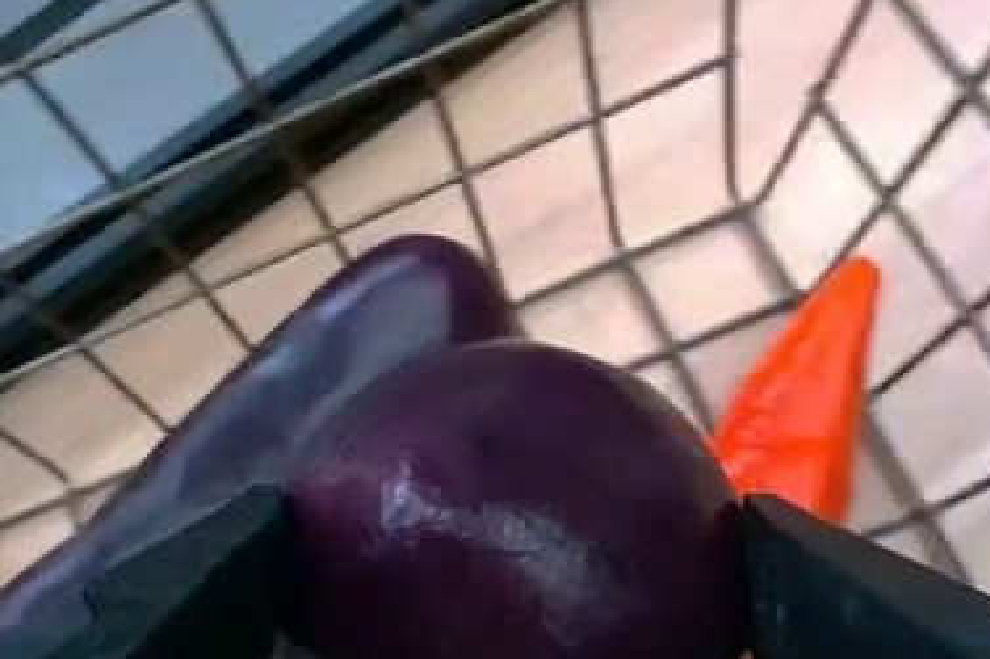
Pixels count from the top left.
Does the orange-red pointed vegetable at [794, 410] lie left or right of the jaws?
Right
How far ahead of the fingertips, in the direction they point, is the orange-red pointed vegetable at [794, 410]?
0.053 m
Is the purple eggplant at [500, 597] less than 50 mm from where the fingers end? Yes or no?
Yes
